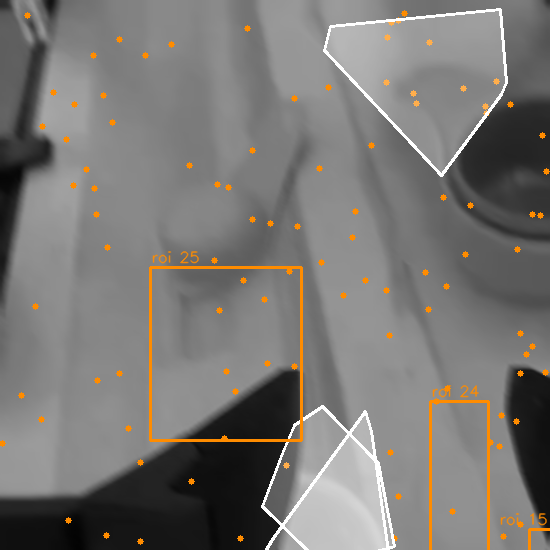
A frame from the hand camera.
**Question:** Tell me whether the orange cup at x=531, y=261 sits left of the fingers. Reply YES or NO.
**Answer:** NO

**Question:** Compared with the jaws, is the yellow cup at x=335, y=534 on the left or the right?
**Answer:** left

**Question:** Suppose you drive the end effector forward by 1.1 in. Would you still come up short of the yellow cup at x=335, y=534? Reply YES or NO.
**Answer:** YES

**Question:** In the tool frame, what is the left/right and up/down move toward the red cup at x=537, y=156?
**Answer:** right 3.0 in / up 1.2 in

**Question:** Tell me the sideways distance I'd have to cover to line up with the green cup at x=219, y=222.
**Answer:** left 3.1 in

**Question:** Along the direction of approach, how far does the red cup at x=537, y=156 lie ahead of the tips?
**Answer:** 6.3 in

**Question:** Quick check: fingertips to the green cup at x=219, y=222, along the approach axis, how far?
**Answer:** 6.6 in

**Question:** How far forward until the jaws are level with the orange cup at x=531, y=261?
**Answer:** 4.2 in

